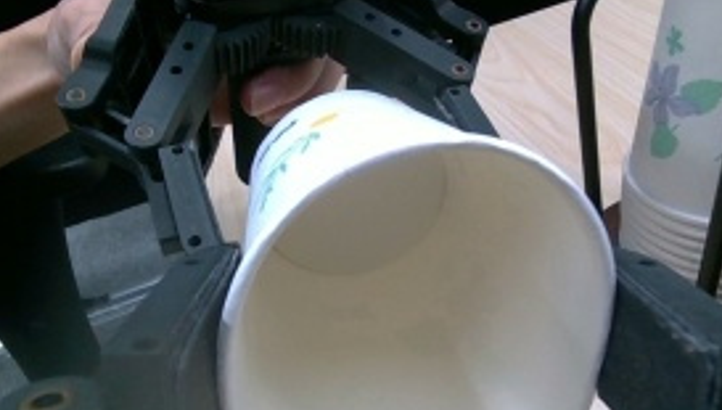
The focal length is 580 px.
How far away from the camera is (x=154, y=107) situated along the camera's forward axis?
0.152 meters

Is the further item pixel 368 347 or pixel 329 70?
pixel 329 70

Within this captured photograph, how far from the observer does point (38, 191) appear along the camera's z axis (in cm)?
38.6

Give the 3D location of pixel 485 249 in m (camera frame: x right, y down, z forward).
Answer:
(0.027, 0.010, 0.126)

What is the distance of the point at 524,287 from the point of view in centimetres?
10.7

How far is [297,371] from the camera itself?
0.108m

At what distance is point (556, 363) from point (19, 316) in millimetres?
495

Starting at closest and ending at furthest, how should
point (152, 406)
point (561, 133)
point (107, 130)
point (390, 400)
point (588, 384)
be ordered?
1. point (152, 406)
2. point (588, 384)
3. point (390, 400)
4. point (107, 130)
5. point (561, 133)

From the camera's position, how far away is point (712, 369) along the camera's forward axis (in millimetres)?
66

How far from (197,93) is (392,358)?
0.092m

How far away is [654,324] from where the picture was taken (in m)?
0.077

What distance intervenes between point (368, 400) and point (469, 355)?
0.023m

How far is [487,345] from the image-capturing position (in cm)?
11.4

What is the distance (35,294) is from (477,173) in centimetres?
45.8

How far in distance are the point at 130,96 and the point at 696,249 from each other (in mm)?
195

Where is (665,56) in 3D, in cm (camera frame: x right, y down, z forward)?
(9.9, -4.8, 18.8)

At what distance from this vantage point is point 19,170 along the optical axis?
0.384 m

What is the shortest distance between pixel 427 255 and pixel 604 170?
21.1 cm

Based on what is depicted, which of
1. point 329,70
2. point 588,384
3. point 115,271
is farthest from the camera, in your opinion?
point 115,271

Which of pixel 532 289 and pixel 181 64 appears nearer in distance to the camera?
pixel 532 289

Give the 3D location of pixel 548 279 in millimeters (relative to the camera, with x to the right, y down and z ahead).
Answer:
(32, 13, 98)

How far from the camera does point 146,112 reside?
15.0 cm

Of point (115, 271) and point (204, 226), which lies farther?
point (115, 271)
